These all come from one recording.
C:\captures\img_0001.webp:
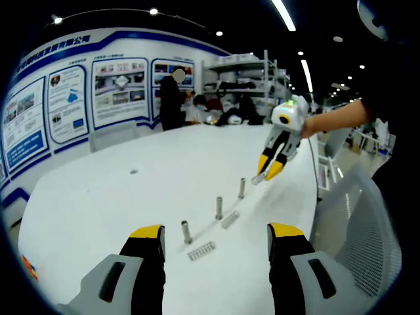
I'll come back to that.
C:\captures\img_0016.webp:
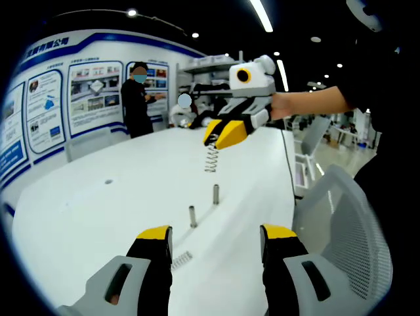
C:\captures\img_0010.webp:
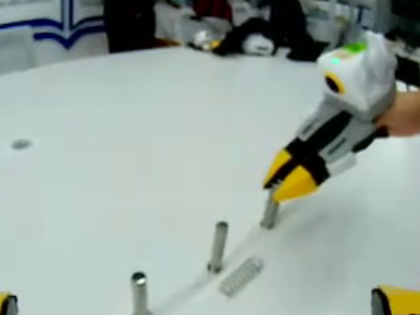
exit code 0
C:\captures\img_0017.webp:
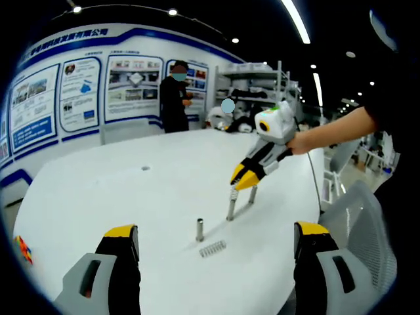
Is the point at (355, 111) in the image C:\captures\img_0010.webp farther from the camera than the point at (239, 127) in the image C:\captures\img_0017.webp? No
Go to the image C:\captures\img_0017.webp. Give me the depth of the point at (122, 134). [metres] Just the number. 0.9
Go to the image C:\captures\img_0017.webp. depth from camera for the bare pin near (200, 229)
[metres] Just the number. 0.2
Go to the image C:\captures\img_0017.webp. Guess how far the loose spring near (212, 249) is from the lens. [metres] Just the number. 0.2
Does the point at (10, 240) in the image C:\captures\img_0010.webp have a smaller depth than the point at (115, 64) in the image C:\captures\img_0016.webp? Yes
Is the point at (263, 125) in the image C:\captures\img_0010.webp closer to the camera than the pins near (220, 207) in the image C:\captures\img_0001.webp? No
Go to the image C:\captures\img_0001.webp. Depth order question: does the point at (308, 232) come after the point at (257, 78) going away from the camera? No
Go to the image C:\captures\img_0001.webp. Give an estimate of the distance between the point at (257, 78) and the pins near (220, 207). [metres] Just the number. 3.1
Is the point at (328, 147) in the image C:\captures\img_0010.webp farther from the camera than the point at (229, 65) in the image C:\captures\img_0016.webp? No
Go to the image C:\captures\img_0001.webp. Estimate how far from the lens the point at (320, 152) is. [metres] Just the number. 1.0
